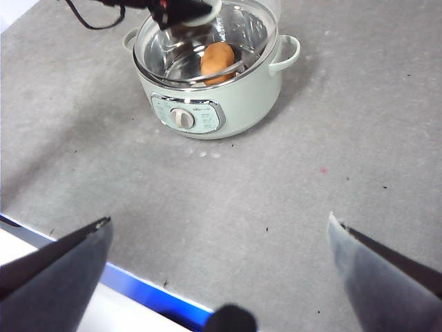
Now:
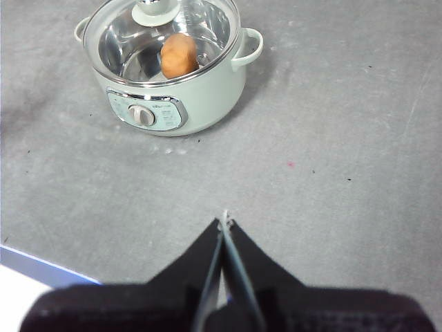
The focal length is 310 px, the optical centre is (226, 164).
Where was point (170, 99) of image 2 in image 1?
[210, 102]
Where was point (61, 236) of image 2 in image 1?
hidden
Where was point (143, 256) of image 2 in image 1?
[176, 253]
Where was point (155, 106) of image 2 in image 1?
[195, 109]
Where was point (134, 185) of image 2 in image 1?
[170, 185]
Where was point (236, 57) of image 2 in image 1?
[273, 62]
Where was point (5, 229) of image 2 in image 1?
[52, 222]
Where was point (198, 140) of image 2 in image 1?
[232, 145]
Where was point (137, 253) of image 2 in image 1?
[170, 250]
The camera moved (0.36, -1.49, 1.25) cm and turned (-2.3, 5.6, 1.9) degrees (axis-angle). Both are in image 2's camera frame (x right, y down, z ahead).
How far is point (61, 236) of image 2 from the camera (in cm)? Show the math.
Match in image 1: hidden, so can't triangulate
Depth ≈ 46.6 cm
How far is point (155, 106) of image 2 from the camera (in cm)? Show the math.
Match in image 1: (195, 109)
Lens distortion: small
Corrected for the turn = (195, 109) rotated by (2.3, -5.6, -1.9) degrees = (162, 97)
Shift in y = 97 - 106 = -9 px, too small to triangulate
Depth ≈ 44.5 cm
